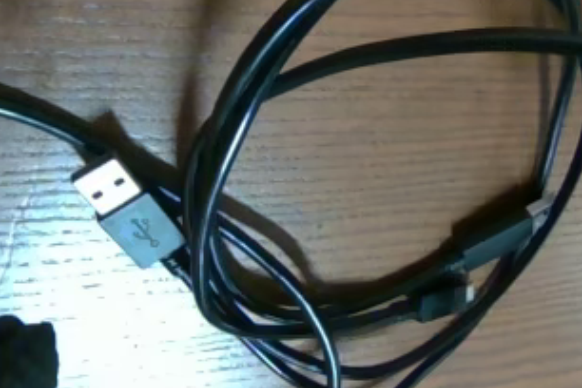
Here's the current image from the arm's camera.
Operator: Judging by the image, how wide do you think the black USB plug at (132, 217) is?
Robot: 1.4 cm
Operator: Could you tell me how long the black USB plug at (132, 217) is in the real world?
Robot: 3.0 cm
